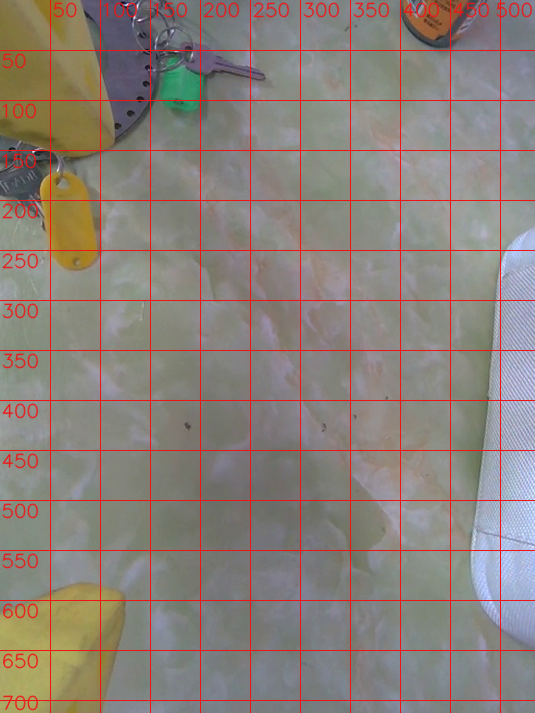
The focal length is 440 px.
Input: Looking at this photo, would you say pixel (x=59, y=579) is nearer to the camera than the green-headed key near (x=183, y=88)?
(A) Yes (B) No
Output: A
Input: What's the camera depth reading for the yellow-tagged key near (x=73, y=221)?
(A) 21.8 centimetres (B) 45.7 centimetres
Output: A
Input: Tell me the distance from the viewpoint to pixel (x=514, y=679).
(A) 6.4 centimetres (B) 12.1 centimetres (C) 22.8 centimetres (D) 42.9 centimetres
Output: C
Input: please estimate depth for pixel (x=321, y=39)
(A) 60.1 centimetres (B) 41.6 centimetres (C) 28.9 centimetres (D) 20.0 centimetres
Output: C
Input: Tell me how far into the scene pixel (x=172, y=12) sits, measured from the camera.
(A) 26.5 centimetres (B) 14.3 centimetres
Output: A
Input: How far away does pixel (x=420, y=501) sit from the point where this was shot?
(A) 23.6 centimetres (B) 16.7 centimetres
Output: A
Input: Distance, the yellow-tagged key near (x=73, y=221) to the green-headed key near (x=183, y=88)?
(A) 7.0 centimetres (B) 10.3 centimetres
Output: B
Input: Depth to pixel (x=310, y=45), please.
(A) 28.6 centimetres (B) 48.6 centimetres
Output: A
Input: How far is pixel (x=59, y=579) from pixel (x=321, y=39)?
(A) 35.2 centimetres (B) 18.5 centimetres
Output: A
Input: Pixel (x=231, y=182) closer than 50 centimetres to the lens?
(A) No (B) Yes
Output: B
